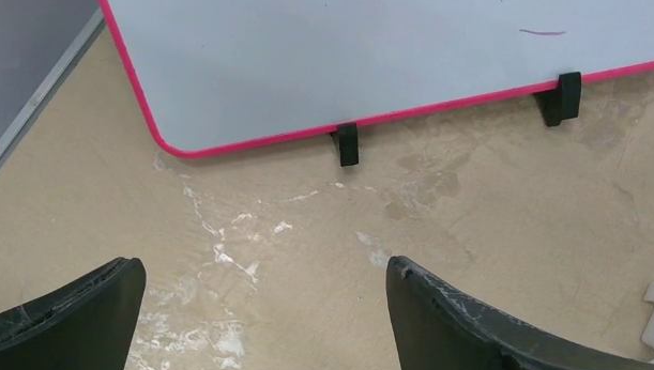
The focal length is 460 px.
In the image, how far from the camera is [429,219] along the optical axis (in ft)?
1.103

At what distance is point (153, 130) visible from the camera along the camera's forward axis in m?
0.311

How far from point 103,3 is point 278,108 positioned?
12.5cm

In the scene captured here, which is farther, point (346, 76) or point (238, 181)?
point (238, 181)

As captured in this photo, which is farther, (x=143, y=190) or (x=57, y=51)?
(x=57, y=51)

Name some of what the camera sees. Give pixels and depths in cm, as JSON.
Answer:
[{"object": "pink-framed whiteboard", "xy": [382, 27], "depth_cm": 29.0}]

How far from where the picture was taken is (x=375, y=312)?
323 millimetres

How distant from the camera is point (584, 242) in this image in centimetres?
33.4

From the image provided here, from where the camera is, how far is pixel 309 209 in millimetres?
337

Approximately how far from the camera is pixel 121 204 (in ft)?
1.105

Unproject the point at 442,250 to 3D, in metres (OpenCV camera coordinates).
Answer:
(0.080, 0.046, 0.332)

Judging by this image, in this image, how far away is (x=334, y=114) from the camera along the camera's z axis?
0.317 meters

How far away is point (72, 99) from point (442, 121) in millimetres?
292

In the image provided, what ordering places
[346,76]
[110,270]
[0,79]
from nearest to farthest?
[110,270] → [346,76] → [0,79]

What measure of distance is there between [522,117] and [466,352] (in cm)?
30.1

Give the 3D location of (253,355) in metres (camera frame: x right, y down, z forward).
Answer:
(-0.052, 0.119, 0.316)

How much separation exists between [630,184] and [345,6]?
0.781 ft

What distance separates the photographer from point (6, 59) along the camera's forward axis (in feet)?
1.158
